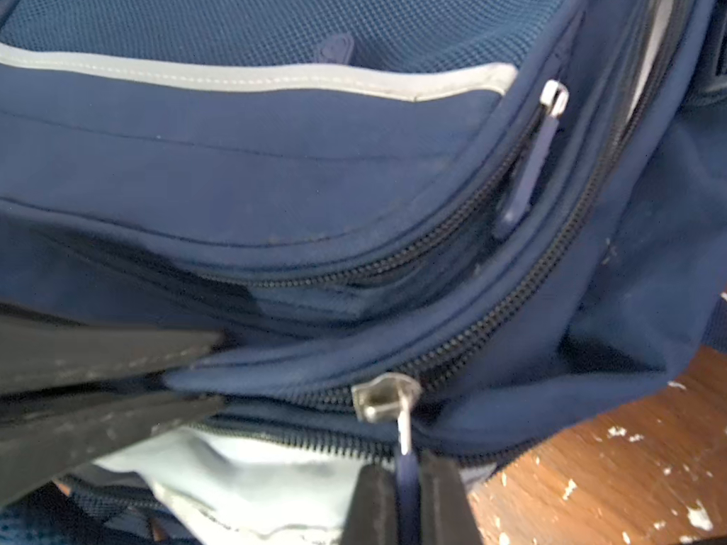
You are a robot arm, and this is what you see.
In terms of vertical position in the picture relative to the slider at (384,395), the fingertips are further down.
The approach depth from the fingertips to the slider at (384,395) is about 1.4 centimeters.
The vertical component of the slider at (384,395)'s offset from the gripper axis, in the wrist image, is 0.8 centimeters up.
